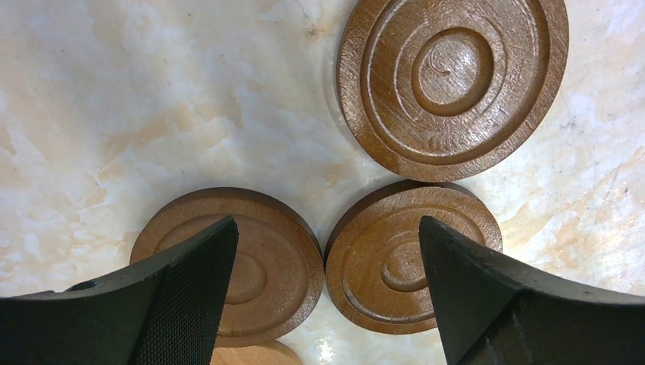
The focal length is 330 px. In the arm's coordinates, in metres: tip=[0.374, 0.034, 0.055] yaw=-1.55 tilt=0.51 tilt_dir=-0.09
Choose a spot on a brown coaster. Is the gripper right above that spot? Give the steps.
Brown coaster: at (451, 65)
Going straight down, the gripper lands at: (323, 193)
Error right in the image ≈ 0.062 m
Error up in the image ≈ 0.068 m
Image right, in the arm's axes = (cos(yaw), sin(yaw)) = (cos(-1.55), sin(-1.55)) = (0.021, -1.000)
Image up, in the arm's axes = (-sin(yaw), cos(yaw)) = (1.000, 0.021)
Move = error right · image right + error up · image up = 0.062 · (0.021, -1.000) + 0.068 · (1.000, 0.021) = (0.069, -0.061) m
New position = tip + move = (0.374, 0.034) + (0.069, -0.061) = (0.443, -0.027) m
Length of the move = √(0.069² + (-0.061)²) = 0.092 m
Lined up (within 0.02 m)? 0.092 ≥ 0.02, so no
